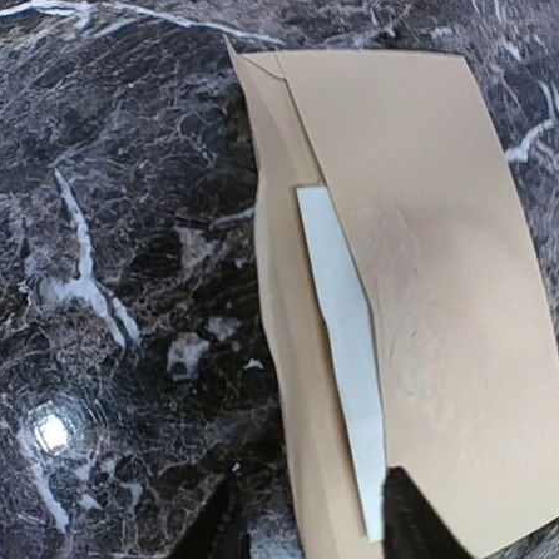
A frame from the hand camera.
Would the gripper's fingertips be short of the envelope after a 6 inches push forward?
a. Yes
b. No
b
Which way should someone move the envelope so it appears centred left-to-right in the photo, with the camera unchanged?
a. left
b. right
a
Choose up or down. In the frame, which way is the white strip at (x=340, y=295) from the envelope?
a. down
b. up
a
